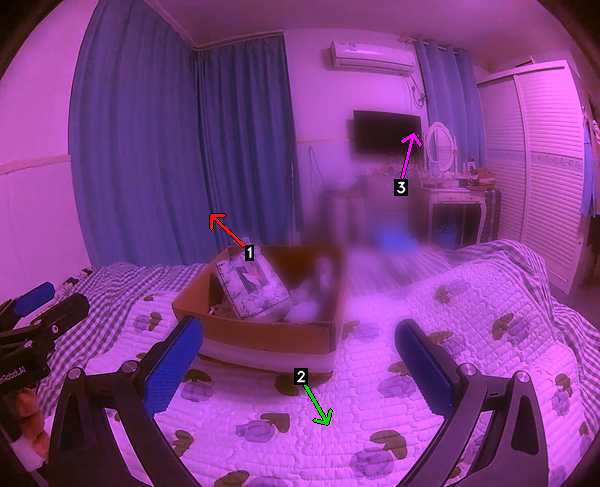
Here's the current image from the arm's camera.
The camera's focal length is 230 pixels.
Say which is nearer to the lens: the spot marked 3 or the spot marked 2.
The spot marked 2.

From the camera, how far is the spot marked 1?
216 cm.

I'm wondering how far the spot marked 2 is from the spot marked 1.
221 cm.

